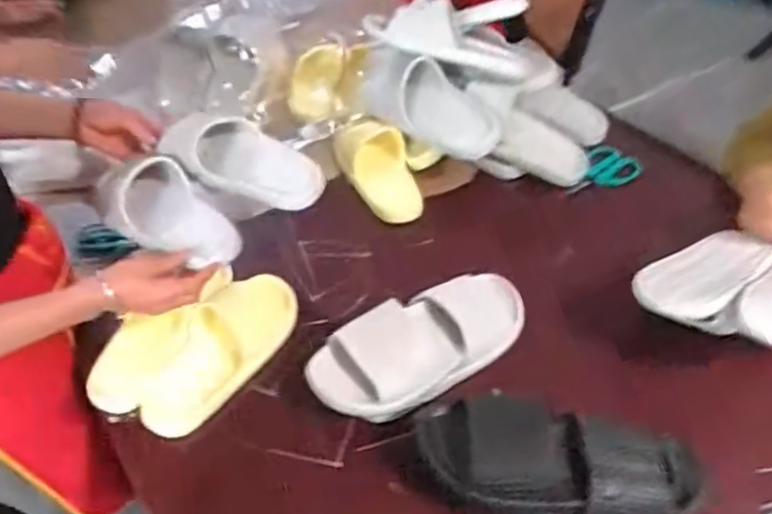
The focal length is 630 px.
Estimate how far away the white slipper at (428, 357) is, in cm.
76.4
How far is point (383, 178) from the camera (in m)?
0.995
